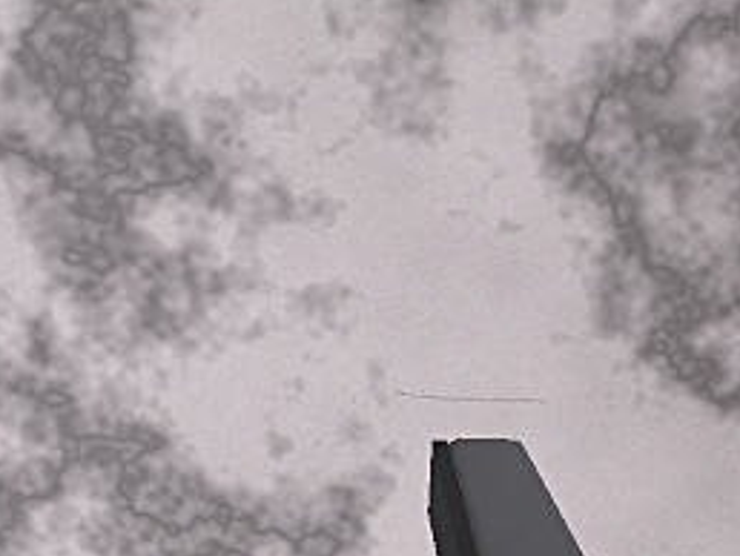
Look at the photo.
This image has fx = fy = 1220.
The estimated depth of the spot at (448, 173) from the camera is 198 mm.
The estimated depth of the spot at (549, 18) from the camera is 190 mm.
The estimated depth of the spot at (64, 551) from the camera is 220 mm.
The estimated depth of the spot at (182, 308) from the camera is 205 mm.
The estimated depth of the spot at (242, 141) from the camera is 196 mm.
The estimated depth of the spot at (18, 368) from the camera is 208 mm.
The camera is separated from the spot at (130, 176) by 197 mm.
